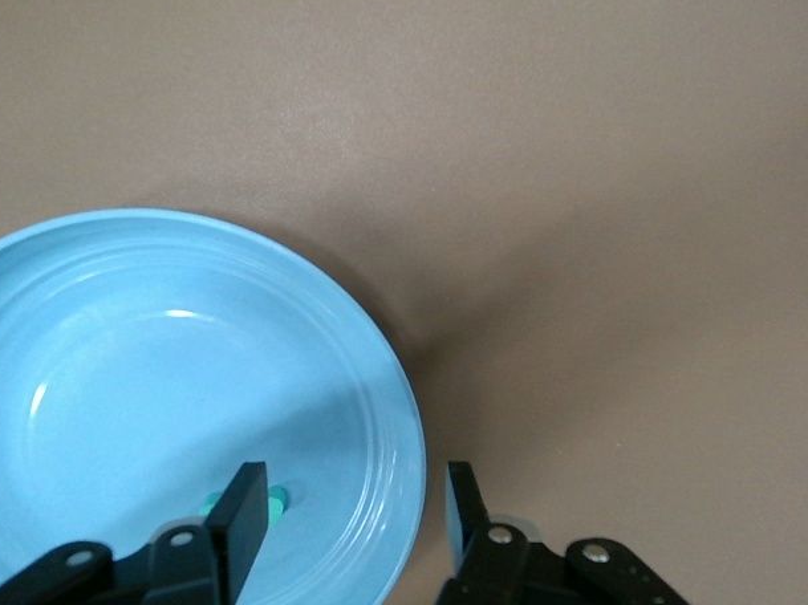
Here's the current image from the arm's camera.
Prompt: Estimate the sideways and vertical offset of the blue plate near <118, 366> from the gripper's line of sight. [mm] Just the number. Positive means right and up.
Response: -94, 30

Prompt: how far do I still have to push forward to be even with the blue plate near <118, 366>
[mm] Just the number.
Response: 36

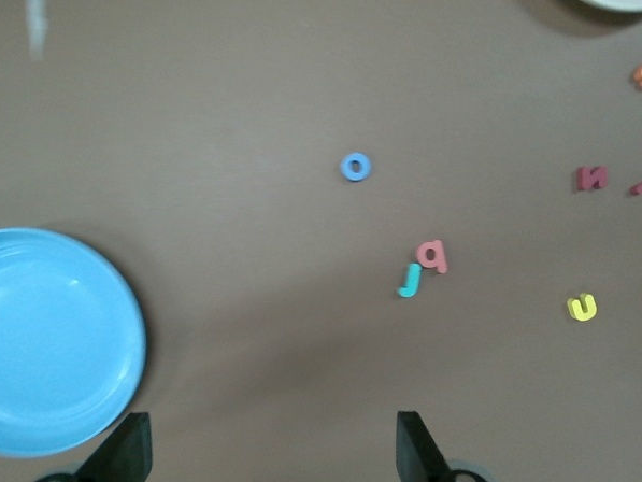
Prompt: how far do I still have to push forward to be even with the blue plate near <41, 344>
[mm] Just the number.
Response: 204

